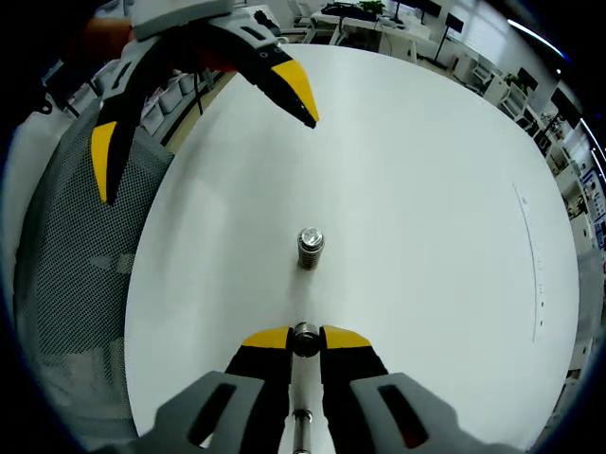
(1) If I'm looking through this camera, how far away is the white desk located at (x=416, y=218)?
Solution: 18.2cm
